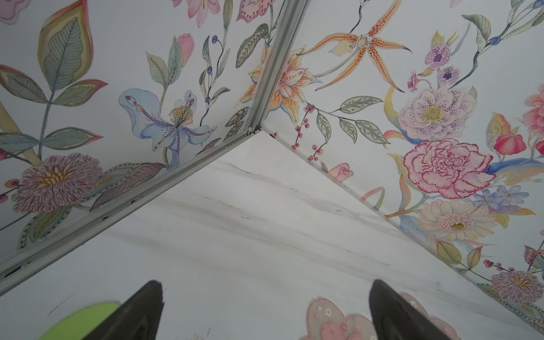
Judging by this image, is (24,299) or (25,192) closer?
(24,299)

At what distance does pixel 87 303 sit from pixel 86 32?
0.829 feet

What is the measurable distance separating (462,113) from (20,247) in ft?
2.42

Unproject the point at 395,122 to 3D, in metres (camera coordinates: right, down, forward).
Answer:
(0.276, -0.099, 0.491)

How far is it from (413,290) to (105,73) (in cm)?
57.7

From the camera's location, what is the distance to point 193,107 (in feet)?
1.29

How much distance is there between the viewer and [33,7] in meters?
0.16

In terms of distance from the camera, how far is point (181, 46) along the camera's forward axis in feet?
0.98

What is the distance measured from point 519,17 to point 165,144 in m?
0.62

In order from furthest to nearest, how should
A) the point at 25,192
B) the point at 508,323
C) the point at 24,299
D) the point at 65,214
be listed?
1. the point at 508,323
2. the point at 65,214
3. the point at 25,192
4. the point at 24,299

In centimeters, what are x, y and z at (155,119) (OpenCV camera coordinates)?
(-18.5, -7.4, 33.6)

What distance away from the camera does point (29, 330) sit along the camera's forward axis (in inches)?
7.34

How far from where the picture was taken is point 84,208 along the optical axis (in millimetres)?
308

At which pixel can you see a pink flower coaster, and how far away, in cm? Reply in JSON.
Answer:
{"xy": [336, 336], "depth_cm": 29.3}

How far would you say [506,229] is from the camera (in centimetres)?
47.5

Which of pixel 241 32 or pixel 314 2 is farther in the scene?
pixel 314 2

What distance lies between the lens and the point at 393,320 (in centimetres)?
7.9

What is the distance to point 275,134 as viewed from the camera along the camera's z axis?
636 millimetres
